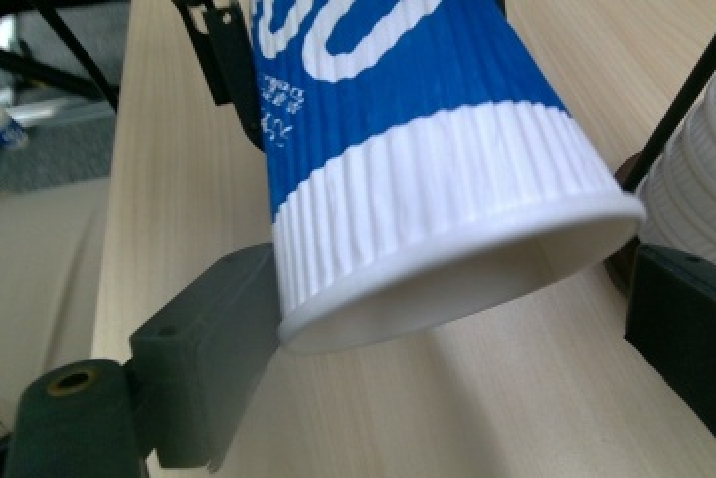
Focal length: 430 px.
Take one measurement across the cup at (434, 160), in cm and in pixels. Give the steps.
Actual span ≈ 5.9 cm
Endpoints: (268, 177), (591, 146)
Span in the image = √((591 − 268)² + (177 − 146)²) = 324 px
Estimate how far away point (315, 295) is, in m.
0.068
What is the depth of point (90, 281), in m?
0.293
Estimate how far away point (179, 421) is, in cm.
6.1
